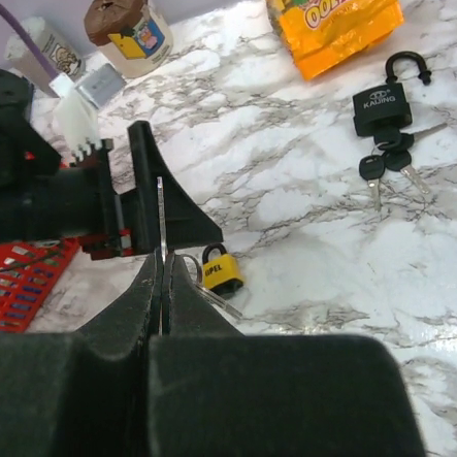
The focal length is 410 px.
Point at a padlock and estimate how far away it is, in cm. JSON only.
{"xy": [223, 279], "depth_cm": 44.8}
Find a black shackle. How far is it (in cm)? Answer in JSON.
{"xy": [424, 74], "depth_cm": 44.8}
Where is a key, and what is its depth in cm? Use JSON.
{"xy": [371, 165], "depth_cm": 43.9}
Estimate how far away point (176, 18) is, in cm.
71.4
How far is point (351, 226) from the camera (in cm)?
43.2
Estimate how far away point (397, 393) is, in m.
0.031
